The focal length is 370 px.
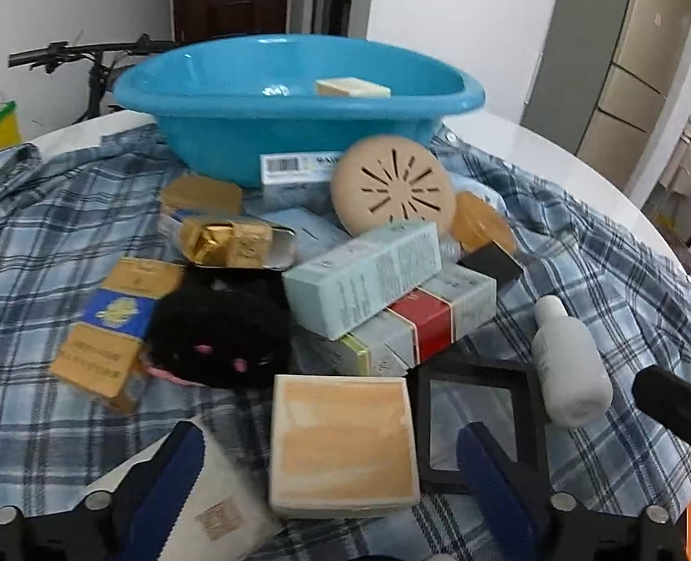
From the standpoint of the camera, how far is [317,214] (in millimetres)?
245

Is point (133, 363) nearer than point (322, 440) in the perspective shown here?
No

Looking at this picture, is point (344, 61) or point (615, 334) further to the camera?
point (344, 61)

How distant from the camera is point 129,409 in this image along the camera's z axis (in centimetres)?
14.7

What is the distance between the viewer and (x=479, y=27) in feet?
4.43

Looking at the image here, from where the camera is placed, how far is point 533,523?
5.6 centimetres

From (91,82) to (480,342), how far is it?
1005 millimetres

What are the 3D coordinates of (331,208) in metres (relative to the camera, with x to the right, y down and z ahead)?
(-0.009, -0.050, 0.250)

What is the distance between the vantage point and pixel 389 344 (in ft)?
0.49

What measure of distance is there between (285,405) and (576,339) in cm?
15.7

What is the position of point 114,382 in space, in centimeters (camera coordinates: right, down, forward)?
(-10.7, 4.4, 14.0)

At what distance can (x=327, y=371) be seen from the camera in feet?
0.60

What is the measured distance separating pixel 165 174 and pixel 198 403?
0.800 feet

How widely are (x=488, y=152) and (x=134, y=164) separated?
0.41m

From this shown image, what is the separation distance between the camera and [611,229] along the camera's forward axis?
342 mm

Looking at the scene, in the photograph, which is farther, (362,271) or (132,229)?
(132,229)

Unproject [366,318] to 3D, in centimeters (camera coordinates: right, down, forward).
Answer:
(0.9, 1.7, 16.1)

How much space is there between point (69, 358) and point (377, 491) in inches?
6.34

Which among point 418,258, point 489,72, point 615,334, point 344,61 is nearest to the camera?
point 418,258

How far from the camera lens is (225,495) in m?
0.11

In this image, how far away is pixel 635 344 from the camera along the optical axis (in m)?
0.22

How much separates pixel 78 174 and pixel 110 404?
0.836 ft

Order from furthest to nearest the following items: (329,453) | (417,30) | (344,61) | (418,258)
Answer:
(417,30) > (344,61) > (418,258) > (329,453)
